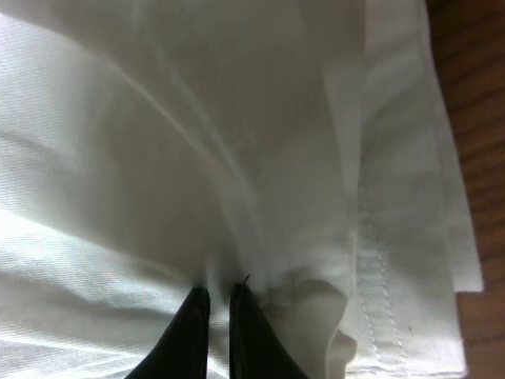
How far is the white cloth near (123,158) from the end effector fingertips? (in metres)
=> 0.049 metres
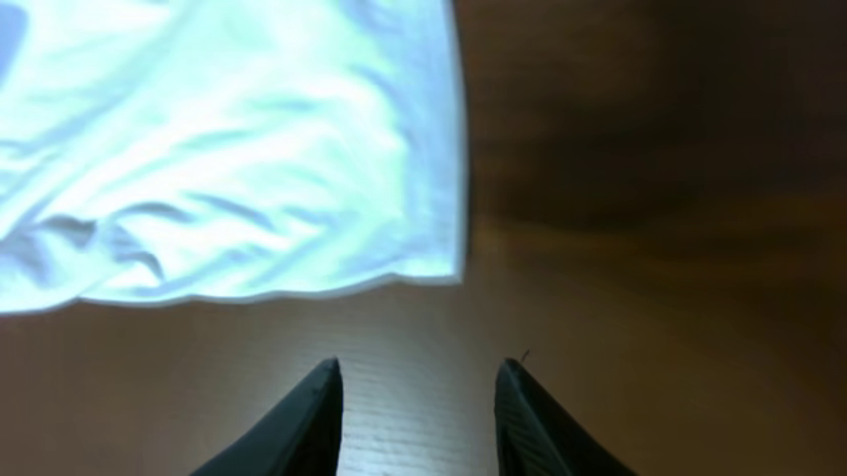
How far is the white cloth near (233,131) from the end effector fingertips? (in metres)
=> 0.164 metres
